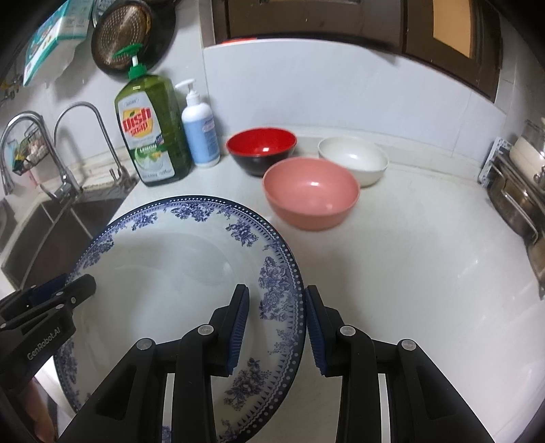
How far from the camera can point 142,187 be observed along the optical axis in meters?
0.375

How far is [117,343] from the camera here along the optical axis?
0.109m

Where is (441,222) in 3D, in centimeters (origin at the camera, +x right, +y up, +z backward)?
(29.0, 2.1, -28.3)

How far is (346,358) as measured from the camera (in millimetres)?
65

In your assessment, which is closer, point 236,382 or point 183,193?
point 236,382

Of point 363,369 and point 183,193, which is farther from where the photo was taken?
point 183,193

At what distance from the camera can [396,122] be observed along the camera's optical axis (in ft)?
1.124

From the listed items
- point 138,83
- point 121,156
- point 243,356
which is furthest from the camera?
point 121,156

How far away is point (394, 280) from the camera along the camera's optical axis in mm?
221

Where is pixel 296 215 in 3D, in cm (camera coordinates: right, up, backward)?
(2.3, 2.1, -23.3)

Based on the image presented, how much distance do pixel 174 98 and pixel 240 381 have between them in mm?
405

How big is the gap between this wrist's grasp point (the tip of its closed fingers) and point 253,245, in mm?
38

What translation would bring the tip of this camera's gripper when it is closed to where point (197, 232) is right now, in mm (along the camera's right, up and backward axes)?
(-67, 38, -40)

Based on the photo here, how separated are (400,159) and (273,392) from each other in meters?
0.487

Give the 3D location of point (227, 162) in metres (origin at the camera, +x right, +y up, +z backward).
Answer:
(-0.100, 0.148, -0.409)

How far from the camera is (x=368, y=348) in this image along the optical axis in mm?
64

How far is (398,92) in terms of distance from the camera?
0.292m

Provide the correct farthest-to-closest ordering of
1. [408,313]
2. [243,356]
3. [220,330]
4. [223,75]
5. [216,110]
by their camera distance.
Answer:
1. [216,110]
2. [223,75]
3. [408,313]
4. [243,356]
5. [220,330]

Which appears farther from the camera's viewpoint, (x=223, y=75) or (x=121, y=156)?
(x=121, y=156)

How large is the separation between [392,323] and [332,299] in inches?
2.94

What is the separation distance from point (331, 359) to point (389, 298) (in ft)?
0.594

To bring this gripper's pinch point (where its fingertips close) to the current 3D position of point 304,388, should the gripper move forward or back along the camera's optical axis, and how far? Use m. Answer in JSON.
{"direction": "forward", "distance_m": 0.023}

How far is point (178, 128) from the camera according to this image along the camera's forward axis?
12.52 inches

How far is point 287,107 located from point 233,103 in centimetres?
10.8

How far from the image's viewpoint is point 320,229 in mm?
278

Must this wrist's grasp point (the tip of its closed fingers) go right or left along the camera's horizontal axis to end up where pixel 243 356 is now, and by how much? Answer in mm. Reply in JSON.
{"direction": "left", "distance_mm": 18}

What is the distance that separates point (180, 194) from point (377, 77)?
43.2 cm
